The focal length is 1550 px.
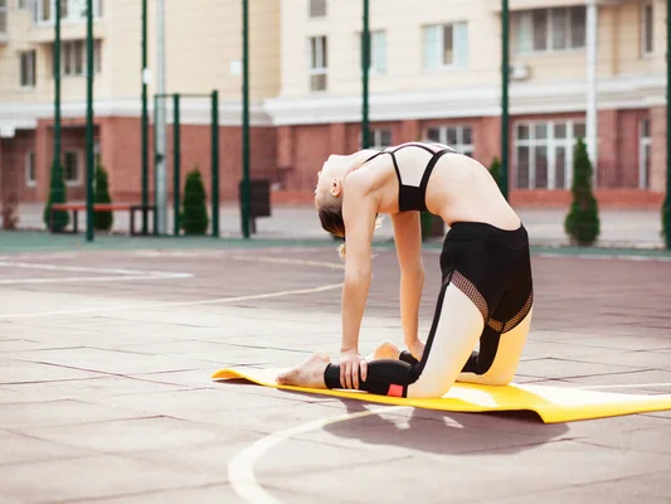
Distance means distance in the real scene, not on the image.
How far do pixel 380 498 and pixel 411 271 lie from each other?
2.81 m

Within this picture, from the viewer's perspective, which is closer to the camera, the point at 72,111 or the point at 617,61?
the point at 617,61

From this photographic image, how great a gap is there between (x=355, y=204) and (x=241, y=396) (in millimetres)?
1060

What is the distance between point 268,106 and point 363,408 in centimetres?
4453

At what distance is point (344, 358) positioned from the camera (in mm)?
7270

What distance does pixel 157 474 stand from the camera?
5367 mm

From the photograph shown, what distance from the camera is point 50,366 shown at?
336 inches

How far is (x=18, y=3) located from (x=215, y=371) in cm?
4842

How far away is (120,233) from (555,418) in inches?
915

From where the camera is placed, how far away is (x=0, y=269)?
1840 centimetres

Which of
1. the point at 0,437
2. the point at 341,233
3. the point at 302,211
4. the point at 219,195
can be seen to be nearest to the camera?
the point at 0,437

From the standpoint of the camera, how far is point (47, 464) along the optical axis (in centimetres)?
556

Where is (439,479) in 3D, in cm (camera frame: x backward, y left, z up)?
(-529, -36, -77)

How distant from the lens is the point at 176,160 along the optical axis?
27702 millimetres

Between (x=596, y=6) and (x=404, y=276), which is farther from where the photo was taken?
(x=596, y=6)

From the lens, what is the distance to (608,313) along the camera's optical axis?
40.2 ft

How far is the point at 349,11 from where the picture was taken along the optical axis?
50285mm

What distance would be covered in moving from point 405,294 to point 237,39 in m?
20.6

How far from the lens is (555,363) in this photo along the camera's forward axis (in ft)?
28.8

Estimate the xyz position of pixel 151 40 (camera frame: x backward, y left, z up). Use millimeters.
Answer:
(-31681, 3753, 4305)

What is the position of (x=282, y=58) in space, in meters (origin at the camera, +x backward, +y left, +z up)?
(-48.87, 1.66, 6.08)

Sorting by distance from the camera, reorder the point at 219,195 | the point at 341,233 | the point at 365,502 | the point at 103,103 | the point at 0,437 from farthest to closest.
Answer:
the point at 103,103 > the point at 219,195 > the point at 341,233 > the point at 0,437 > the point at 365,502

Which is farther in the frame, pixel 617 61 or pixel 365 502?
pixel 617 61
